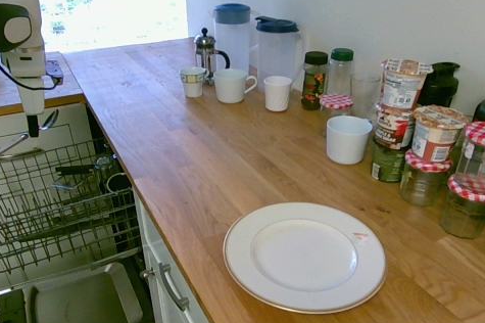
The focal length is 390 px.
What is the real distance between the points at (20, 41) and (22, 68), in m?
0.06
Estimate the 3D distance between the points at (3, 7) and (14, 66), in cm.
11.6
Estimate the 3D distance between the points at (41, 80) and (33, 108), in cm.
6.2
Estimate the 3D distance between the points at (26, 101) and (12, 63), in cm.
7.5
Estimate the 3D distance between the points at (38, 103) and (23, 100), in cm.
2.7
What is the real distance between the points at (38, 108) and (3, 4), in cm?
20.4
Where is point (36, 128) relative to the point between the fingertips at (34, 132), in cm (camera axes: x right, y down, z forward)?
1.3, -0.8, -1.5
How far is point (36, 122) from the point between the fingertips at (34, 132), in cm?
3.8
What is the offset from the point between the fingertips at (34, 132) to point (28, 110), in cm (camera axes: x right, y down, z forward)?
5.6, -2.7, -13.1
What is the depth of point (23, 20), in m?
0.74
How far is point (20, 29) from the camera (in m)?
0.74
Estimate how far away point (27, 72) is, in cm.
78.6
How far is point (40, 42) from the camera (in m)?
0.82
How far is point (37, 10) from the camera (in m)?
0.79
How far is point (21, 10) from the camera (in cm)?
73.5
